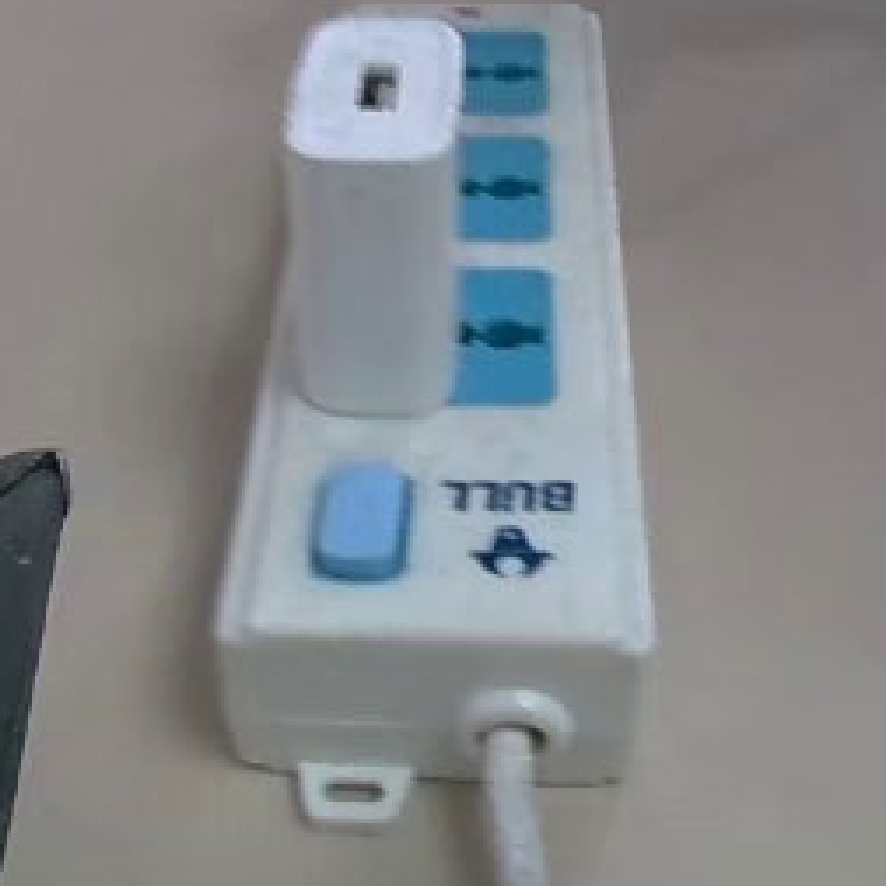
In the real world, how long is the charger at (x=365, y=211)?
Answer:
0.057 metres
Looking at this photo, what's the depth of the charger at (x=365, y=211)?
Answer:
0.179 metres
Compared to 0.01 metres, is the charger at (x=365, y=211) wider?
Answer:
yes
